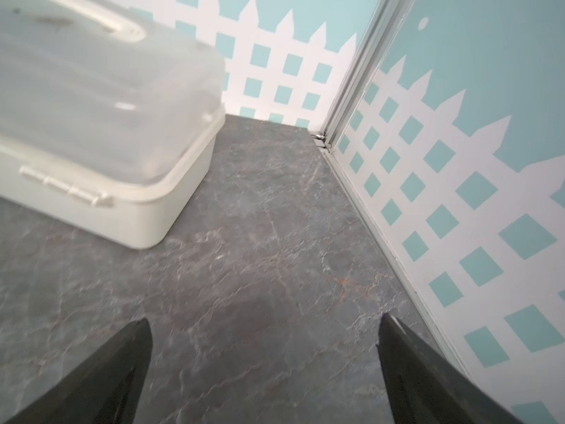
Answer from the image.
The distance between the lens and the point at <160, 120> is 138 mm.
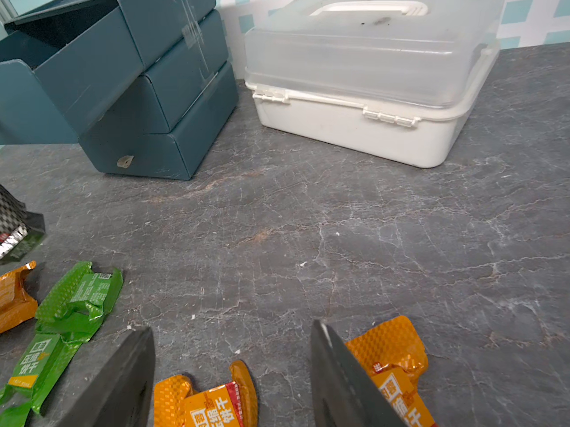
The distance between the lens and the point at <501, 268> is 284 mm.
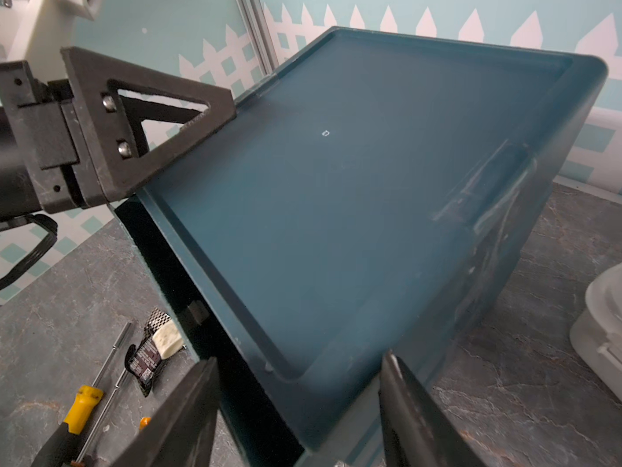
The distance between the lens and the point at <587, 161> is 370 mm.
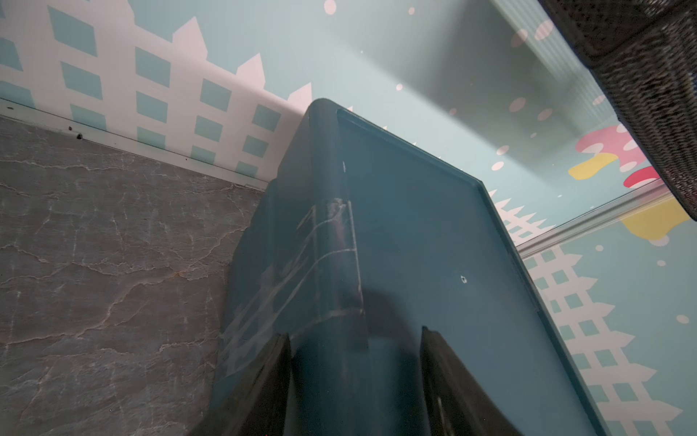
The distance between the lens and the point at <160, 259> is 255 mm.
